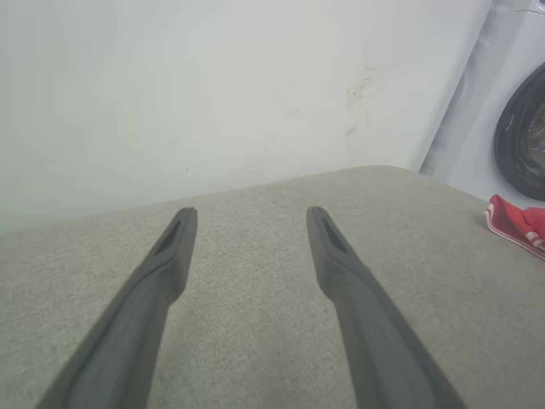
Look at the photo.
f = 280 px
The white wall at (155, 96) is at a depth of 0.393 metres.
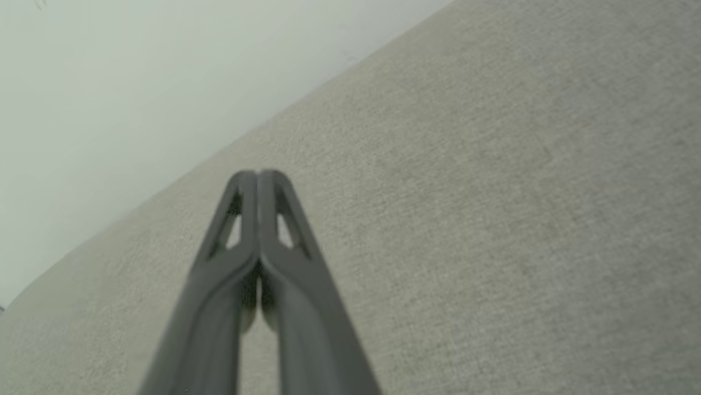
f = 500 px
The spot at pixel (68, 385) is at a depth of 0.387 metres.
